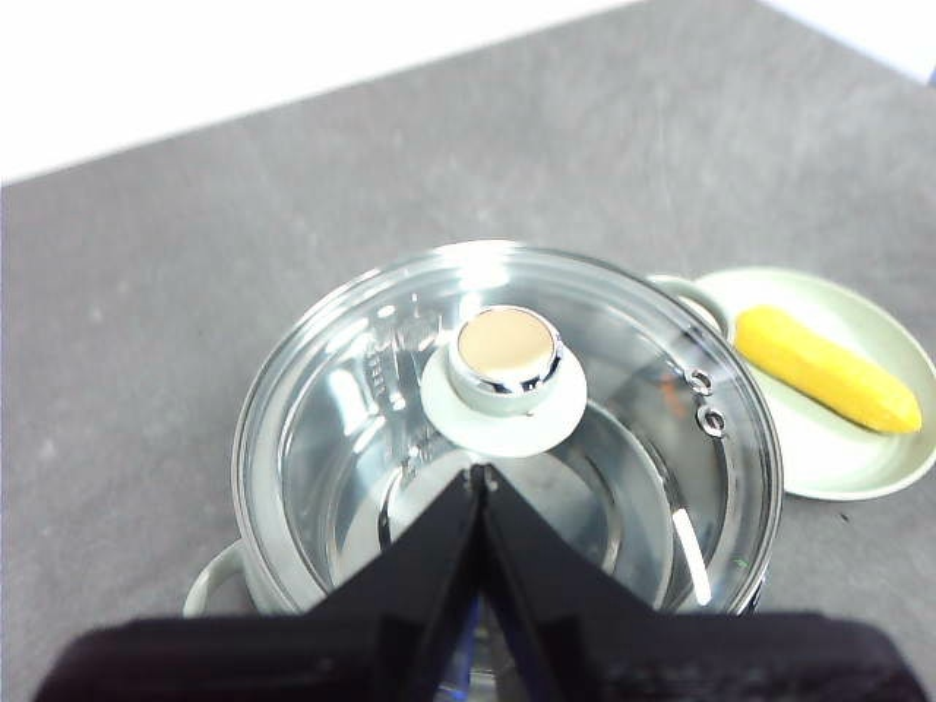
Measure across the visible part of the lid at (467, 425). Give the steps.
Real size: about 24.6 cm
Edge pixels: (240, 425), (770, 426)
Size in pixels = sqrt((770 - 240)^2 + (426 - 425)^2) = 530 px
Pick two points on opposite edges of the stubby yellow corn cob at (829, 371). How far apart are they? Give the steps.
Real size: about 3.9 cm
Edge pixels: (814, 398), (843, 349)
Size in pixels = sqrt((843 - 814)^2 + (398 - 349)^2) = 57 px
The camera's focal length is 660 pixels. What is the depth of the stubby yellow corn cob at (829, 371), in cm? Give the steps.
Depth = focal length * real size / size in pixels = 660 * 3.9 / 57 = 45.2 cm
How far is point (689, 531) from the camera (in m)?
0.333
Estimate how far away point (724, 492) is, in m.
0.307
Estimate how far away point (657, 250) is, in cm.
58.8
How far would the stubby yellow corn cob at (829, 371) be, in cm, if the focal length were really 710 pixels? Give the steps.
Depth = focal length * real size / size in pixels = 710 * 3.9 / 57 = 48.6 cm
